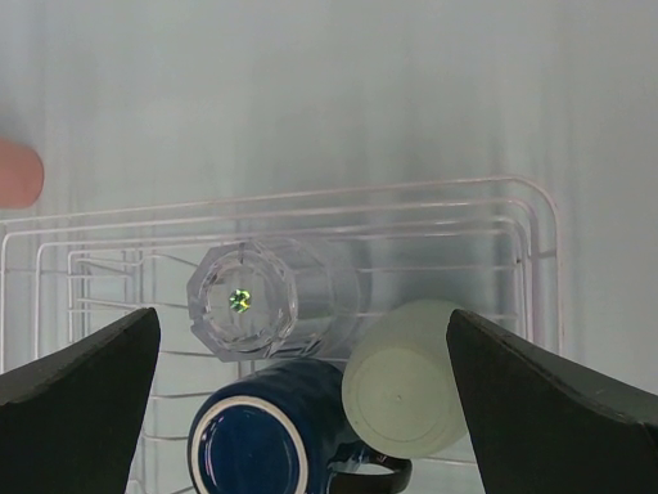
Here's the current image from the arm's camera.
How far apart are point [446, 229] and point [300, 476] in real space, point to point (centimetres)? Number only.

17.9

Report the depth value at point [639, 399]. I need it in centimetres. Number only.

8.2

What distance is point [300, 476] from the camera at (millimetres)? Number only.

249

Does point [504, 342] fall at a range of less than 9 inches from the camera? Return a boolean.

true

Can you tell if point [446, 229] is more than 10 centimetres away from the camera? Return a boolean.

true

